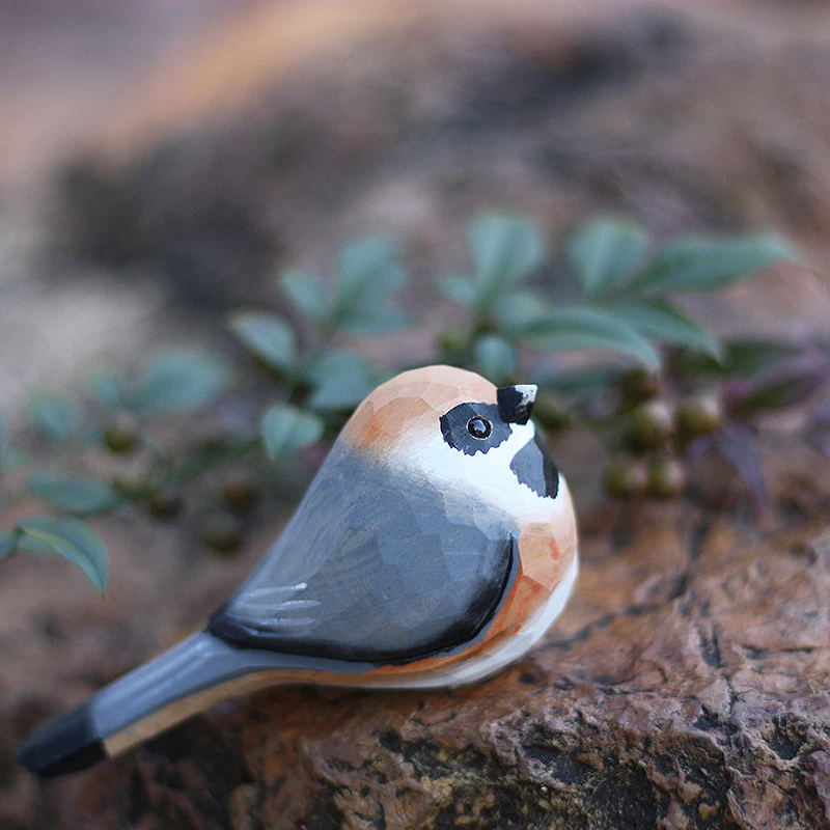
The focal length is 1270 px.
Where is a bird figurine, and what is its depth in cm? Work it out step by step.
Location: (370, 570)
Endpoints: (38, 773), (549, 458)
Apparent size = sqrt((549 - 38)^2 + (773 - 458)^2) = 600 px
Actual size: about 9.0 cm
Distance = focal length * actual size / apparent size = 1270 * 9.0 / 600 = 19.1 cm
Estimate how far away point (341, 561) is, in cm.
18.8
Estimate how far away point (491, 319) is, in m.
0.249
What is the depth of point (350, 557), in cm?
18.8
